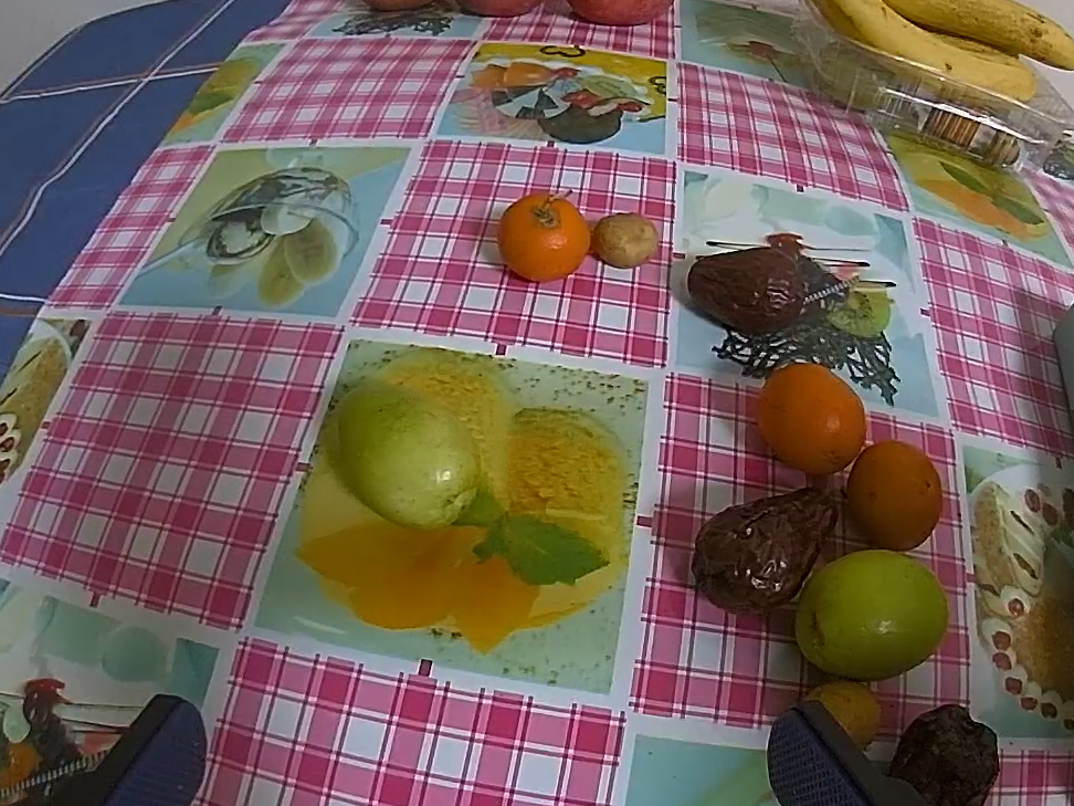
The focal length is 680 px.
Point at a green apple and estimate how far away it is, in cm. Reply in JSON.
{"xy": [399, 449], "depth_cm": 19.6}
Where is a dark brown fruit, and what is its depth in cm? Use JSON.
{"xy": [755, 554], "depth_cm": 18.3}
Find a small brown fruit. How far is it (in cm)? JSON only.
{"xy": [625, 240], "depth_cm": 25.1}
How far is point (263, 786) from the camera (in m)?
0.186
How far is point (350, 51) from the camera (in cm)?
35.9
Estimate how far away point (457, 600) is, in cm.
21.0
